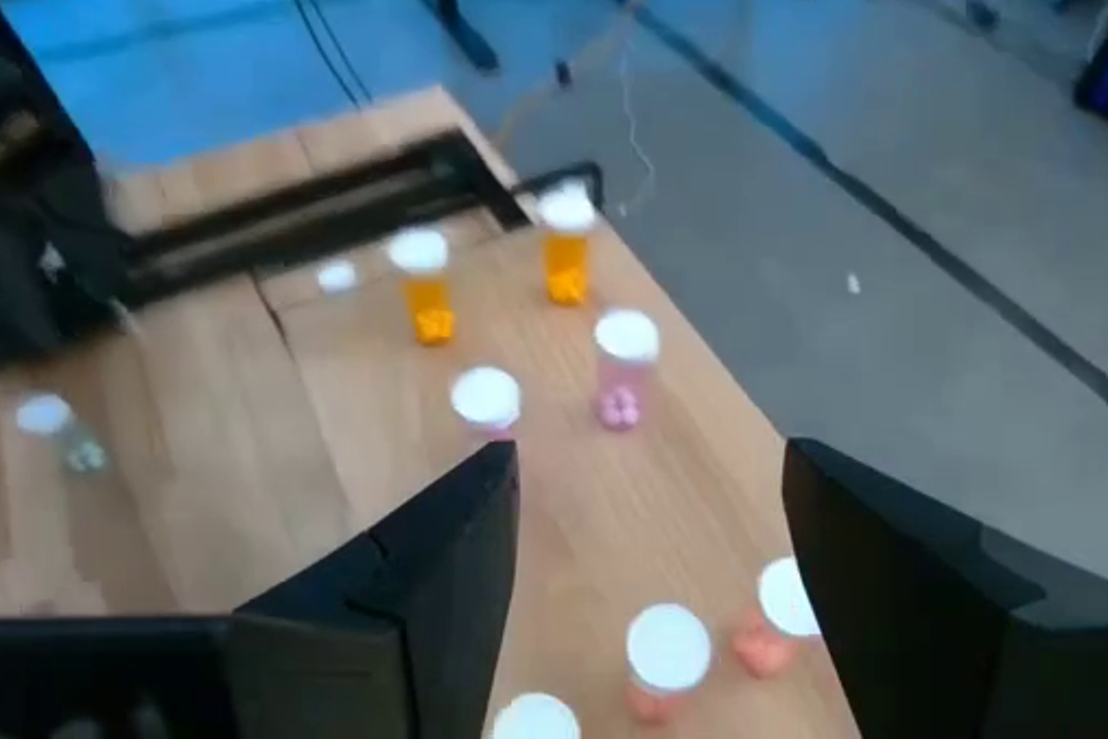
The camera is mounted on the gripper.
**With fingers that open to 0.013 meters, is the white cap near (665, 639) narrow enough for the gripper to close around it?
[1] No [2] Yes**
[1]

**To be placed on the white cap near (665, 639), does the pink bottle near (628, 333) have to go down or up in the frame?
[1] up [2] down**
[2]

